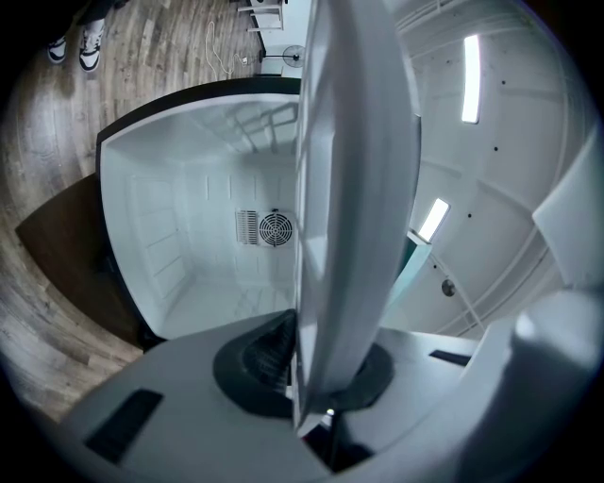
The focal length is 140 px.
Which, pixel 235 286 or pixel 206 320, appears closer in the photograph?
pixel 206 320

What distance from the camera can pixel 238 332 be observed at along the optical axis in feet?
0.218

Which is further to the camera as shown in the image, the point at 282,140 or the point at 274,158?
the point at 274,158

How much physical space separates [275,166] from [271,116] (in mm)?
169

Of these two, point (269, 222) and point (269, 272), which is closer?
point (269, 222)

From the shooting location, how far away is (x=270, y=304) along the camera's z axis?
345 mm

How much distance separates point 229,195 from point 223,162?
0.080 metres

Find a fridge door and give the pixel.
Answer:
(354, 190)

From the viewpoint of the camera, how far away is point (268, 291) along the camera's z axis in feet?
1.266

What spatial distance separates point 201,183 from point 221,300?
11.98 inches

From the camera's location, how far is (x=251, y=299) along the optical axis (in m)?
0.352

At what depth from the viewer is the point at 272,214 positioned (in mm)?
331

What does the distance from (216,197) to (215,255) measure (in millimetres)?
158

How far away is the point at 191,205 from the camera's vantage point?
1.009 feet

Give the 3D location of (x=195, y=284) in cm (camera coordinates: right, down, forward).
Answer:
(-31.5, 13.2, 36.0)

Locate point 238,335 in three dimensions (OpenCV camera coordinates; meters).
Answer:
(-0.033, 0.051, 0.064)

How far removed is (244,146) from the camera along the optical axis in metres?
0.236

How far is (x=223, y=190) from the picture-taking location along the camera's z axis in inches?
12.03
